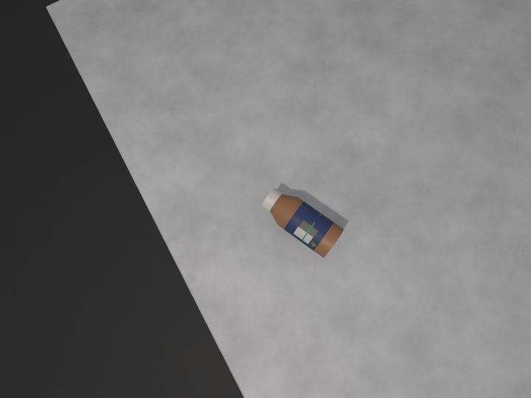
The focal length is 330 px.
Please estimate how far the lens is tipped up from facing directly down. 15°.
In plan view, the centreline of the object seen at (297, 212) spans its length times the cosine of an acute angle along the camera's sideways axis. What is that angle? 37°.
